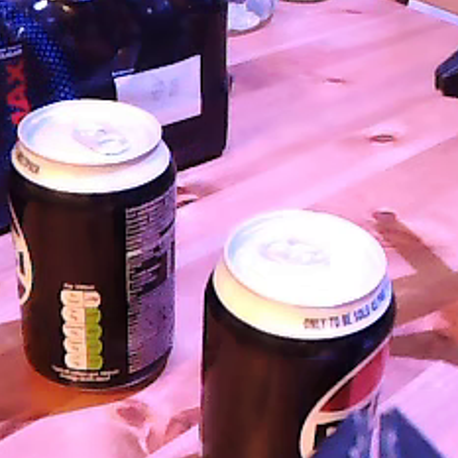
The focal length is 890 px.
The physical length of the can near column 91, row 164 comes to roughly 122 mm.
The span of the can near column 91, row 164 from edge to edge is 60 mm.
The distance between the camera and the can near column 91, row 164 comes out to 333 mm.
